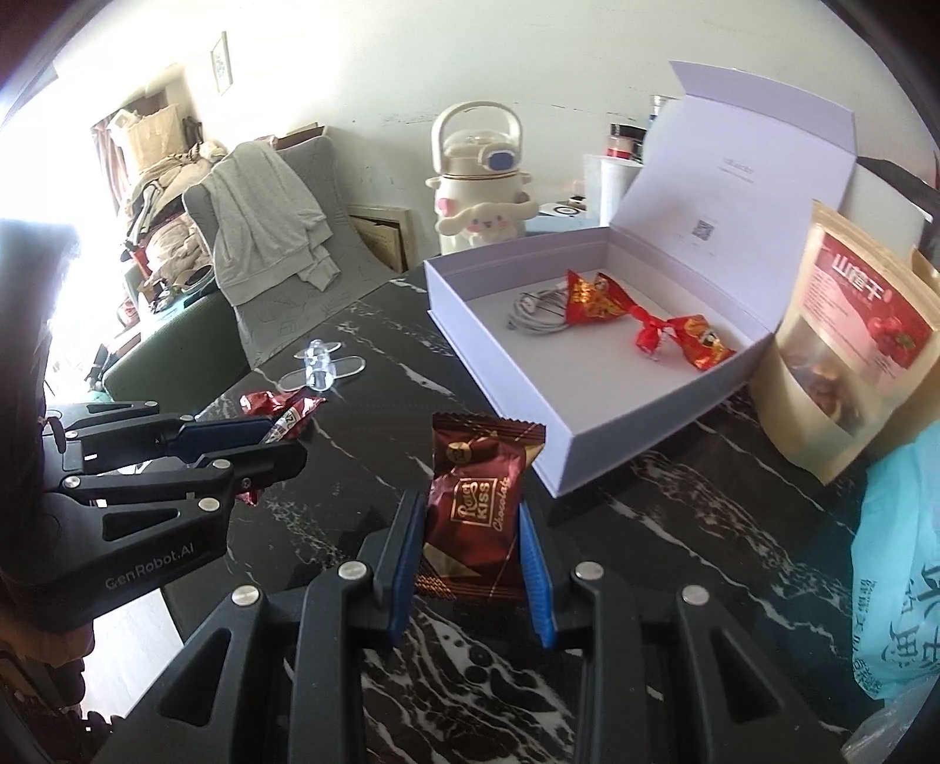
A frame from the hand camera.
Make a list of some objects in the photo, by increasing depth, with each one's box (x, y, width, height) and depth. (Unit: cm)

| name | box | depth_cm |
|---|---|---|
| dried hawthorn pouch | [416, 414, 129, 185] | 11.2 |
| red candy wrapper | [630, 305, 104, 66] | 25.4 |
| red candy wrapper | [565, 270, 71, 55] | 30.1 |
| white cartoon water bottle | [426, 101, 112, 153] | 30.7 |
| grey coiled cable | [508, 287, 60, 47] | 32.6 |
| grey sweatshirt | [202, 141, 138, 165] | 72.9 |
| grey chair | [103, 136, 292, 277] | 79.8 |

